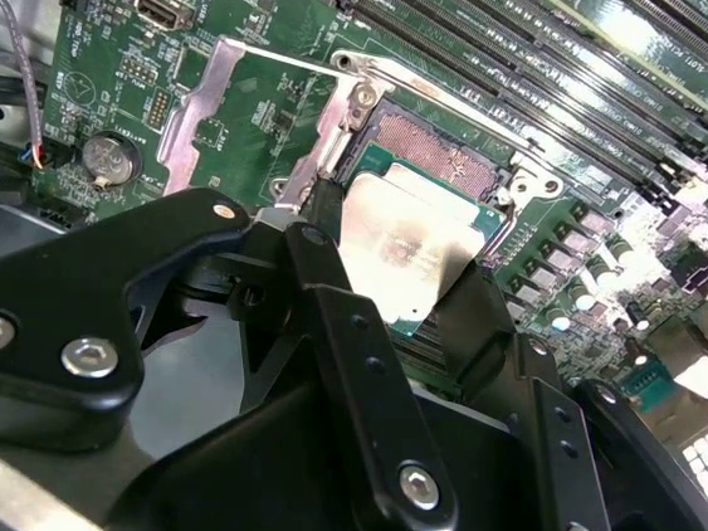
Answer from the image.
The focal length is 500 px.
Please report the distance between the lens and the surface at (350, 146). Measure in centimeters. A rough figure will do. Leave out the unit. 19
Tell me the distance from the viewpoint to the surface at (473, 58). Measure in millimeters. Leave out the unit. 174
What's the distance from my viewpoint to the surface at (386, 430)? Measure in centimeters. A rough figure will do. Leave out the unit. 7
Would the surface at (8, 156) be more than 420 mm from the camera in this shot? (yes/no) no
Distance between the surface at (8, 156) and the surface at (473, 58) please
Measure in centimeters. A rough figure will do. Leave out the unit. 21
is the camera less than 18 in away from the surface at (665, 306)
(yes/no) yes
